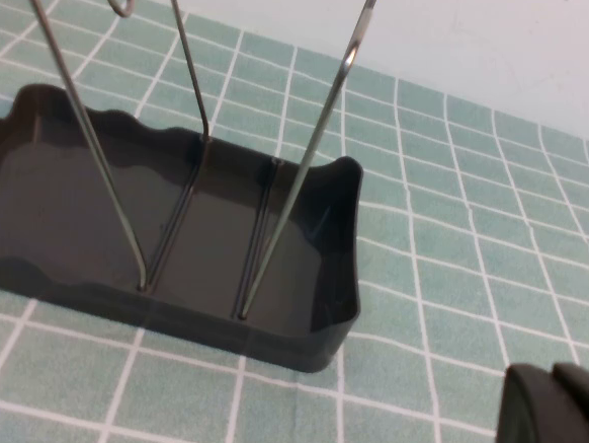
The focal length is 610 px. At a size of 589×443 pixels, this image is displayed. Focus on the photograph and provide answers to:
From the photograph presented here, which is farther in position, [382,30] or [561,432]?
[382,30]

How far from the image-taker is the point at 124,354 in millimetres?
281

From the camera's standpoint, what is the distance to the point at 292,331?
0.320 metres

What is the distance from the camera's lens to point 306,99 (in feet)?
1.674

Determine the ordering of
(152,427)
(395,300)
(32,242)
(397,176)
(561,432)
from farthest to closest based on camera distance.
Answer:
(397,176) > (395,300) > (32,242) > (152,427) > (561,432)

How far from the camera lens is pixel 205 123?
1.395ft

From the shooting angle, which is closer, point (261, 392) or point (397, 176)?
point (261, 392)

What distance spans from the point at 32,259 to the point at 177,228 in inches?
3.09

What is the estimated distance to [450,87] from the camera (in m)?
0.596

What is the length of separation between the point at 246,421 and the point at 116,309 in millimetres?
79

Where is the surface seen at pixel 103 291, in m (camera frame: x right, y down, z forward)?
(-0.086, 0.032, 0.277)

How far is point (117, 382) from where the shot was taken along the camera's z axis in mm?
269

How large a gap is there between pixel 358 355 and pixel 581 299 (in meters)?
0.187

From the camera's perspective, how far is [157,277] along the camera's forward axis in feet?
1.054

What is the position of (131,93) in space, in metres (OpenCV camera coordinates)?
(-0.115, -0.090, 0.440)

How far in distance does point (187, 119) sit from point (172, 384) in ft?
0.714

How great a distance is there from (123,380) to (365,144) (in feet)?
0.934

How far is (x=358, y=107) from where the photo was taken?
1.734 ft

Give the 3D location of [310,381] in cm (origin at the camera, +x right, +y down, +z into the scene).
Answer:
(0.8, 7.9, 29.9)

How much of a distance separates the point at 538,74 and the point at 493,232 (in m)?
0.215

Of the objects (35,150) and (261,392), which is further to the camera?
(35,150)

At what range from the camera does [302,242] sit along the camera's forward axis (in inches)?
14.73

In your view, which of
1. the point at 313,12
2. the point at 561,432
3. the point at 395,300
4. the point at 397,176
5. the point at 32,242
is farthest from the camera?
the point at 313,12
